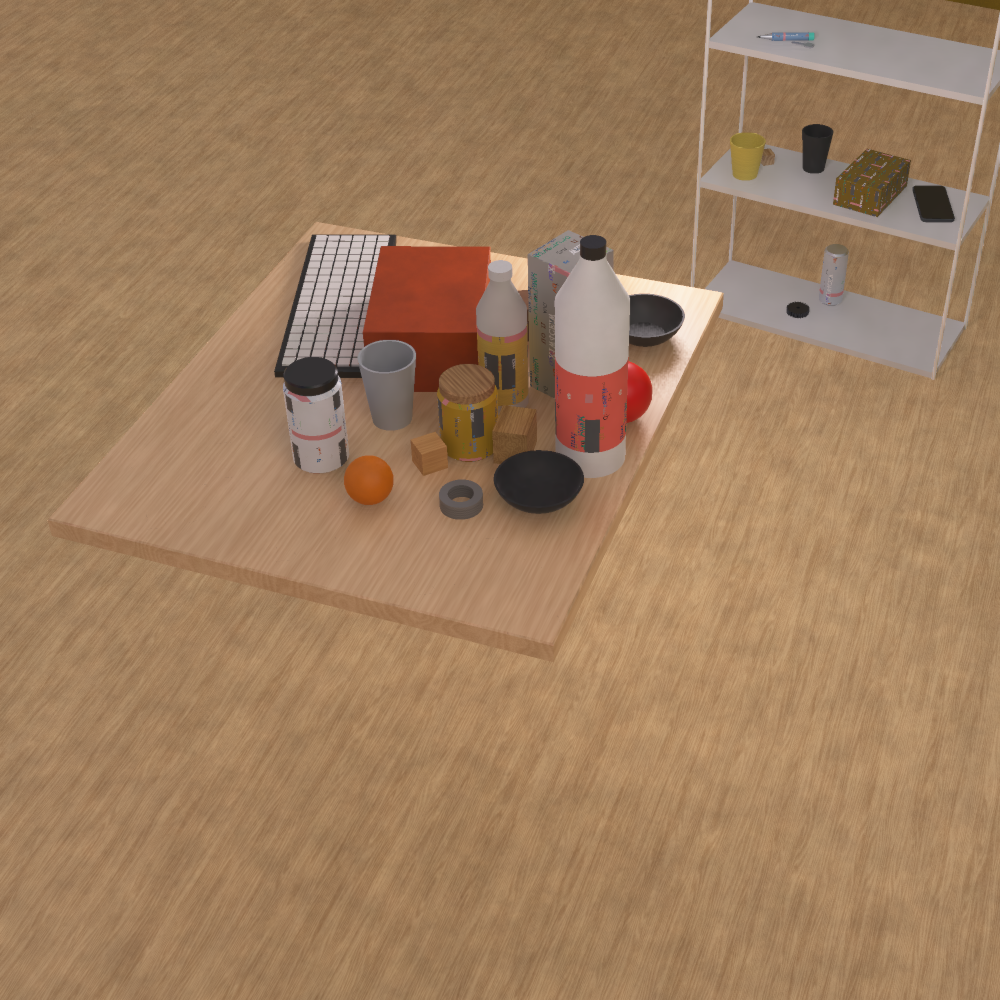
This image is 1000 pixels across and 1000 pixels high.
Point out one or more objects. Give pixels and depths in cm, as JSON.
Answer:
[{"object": "block", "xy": [429, 453], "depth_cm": 192.0}]

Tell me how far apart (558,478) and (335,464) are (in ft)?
0.918

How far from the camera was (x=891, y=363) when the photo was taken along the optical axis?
3343 millimetres

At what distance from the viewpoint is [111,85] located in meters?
4.521

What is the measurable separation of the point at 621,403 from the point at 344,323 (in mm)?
491

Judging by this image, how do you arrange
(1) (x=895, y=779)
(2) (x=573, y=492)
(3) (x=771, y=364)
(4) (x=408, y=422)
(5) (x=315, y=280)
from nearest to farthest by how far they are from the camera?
(2) (x=573, y=492) < (4) (x=408, y=422) < (5) (x=315, y=280) < (1) (x=895, y=779) < (3) (x=771, y=364)

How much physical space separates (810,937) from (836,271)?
1.673 meters

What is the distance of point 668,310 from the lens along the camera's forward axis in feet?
7.110

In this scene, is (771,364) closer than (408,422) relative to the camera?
No

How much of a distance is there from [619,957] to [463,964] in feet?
0.744

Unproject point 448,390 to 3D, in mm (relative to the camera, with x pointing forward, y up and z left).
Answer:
(1895, 134, 63)

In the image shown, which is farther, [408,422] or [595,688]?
[595,688]

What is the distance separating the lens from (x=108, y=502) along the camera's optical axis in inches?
75.38

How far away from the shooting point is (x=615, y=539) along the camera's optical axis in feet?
9.667

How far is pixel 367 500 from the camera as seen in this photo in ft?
6.131

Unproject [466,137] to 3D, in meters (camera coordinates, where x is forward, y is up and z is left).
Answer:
(4.213, 0.986, 0.091)

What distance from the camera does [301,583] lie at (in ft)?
5.895

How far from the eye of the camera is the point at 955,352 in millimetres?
3383
